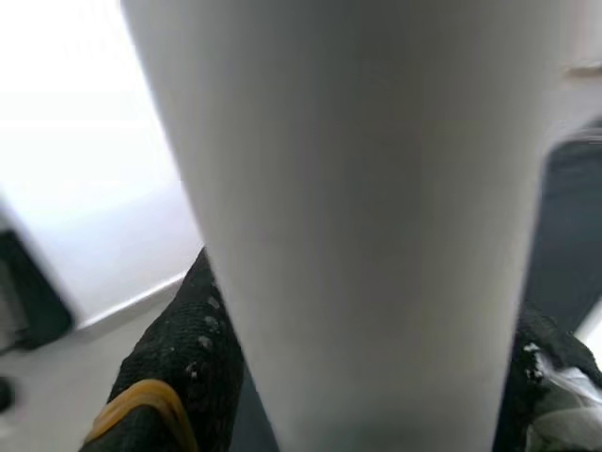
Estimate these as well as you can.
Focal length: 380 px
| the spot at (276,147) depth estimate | 4.8 centimetres. |
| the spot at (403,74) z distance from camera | 4.4 centimetres. |
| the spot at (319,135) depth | 4.6 centimetres. |
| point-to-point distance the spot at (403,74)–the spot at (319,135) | 1.2 centimetres. |
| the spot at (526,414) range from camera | 5.9 centimetres. |
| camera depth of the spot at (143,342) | 6.2 centimetres. |
